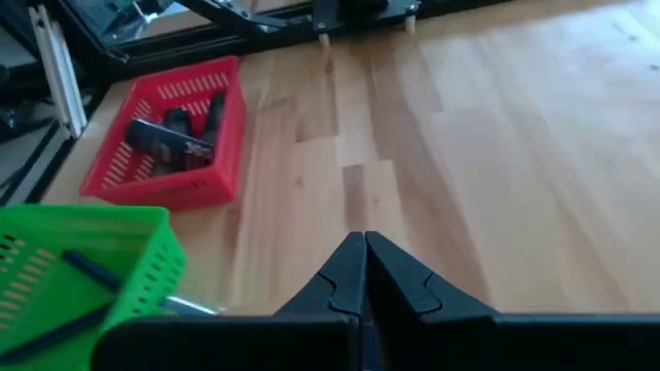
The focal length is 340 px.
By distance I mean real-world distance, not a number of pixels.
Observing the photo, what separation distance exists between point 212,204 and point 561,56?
0.362 m

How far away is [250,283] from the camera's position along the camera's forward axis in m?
0.242

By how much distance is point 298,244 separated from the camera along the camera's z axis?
0.254m

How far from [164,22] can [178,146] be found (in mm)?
356

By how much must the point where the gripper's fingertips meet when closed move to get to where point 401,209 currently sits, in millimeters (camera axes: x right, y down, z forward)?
(39, 1, 146)

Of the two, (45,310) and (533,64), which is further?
(533,64)

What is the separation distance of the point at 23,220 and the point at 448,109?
1.202ft

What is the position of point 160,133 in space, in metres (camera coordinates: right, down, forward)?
(-0.152, -0.044, 0.284)

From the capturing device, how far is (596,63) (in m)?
0.311

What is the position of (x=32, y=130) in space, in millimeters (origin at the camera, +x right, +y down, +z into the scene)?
(-402, -72, 434)

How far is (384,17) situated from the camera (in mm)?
390

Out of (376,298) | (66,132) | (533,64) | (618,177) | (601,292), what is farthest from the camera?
(66,132)

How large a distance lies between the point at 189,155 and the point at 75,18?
0.284 metres

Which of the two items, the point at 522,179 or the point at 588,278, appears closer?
the point at 588,278

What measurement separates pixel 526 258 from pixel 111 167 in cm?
32.4

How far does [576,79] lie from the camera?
30.3cm

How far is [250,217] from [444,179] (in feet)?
0.531

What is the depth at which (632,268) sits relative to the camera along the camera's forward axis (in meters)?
0.201

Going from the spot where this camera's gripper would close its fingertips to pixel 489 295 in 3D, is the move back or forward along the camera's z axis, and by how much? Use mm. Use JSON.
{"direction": "forward", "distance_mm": 98}

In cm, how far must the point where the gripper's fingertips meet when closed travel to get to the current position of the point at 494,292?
14.1

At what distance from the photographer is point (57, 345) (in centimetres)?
23.9

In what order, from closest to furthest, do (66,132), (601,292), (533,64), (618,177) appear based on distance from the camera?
(601,292) → (618,177) → (533,64) → (66,132)

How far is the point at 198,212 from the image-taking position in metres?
0.291

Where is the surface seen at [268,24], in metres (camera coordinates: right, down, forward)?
(-0.087, -0.204, 0.421)

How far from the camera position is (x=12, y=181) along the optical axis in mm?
364

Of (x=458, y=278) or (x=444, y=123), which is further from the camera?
(x=444, y=123)

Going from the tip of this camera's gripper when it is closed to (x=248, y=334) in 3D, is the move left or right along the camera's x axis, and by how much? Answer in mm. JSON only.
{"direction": "left", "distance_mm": 20}
